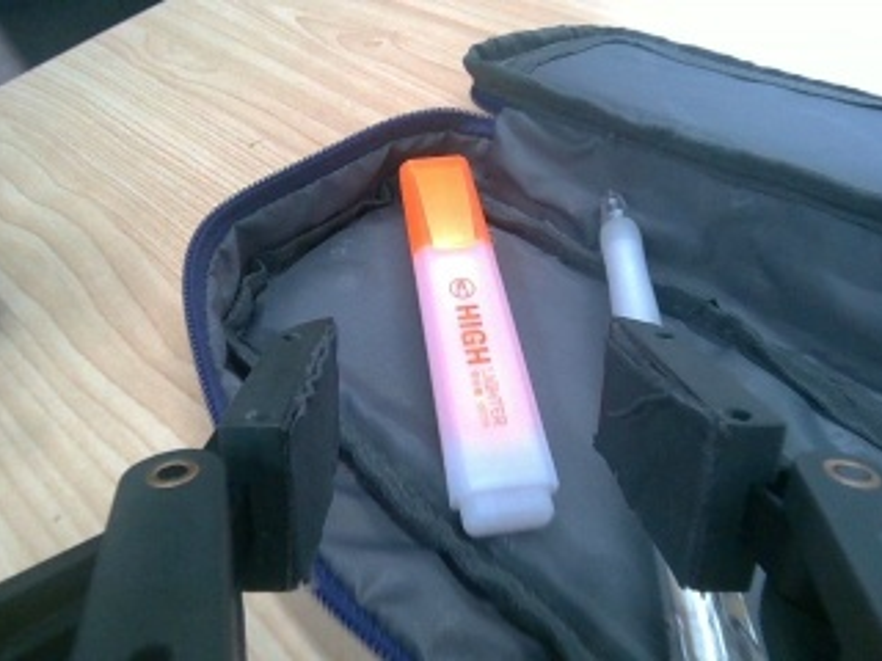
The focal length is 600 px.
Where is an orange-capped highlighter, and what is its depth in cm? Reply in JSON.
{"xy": [497, 458], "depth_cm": 13.8}
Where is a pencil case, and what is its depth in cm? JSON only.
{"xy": [814, 194], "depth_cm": 14.9}
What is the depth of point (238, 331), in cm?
18.0
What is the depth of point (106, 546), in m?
0.06
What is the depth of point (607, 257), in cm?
17.0
